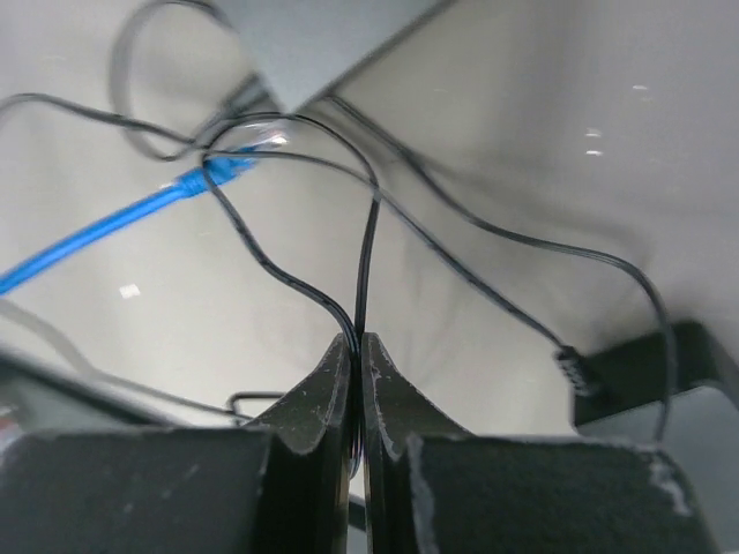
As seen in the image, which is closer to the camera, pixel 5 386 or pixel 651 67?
pixel 651 67

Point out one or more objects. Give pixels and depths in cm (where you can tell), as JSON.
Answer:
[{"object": "thin black wire", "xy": [367, 254]}, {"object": "blue cable", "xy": [102, 230]}, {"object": "switch", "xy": [312, 39], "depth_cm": 11.4}, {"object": "small black adapter", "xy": [652, 364], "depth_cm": 13.9}]

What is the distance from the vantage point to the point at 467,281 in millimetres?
169

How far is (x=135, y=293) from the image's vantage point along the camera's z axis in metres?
0.26

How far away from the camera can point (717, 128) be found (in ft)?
0.38

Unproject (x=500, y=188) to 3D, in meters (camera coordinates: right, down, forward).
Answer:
(0.042, -0.030, 0.145)

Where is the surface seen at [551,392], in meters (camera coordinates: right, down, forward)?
(0.074, 0.045, 0.182)

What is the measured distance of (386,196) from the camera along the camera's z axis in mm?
162

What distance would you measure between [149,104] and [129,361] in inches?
7.55

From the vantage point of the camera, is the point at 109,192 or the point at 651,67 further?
the point at 109,192

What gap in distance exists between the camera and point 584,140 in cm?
12.8

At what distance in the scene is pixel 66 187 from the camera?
0.748ft

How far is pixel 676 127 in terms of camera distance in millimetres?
118

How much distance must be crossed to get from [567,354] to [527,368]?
0.105 feet

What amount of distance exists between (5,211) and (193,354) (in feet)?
0.45

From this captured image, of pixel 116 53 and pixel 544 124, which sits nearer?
pixel 544 124

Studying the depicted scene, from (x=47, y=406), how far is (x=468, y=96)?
0.45 metres

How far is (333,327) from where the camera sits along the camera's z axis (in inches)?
8.26
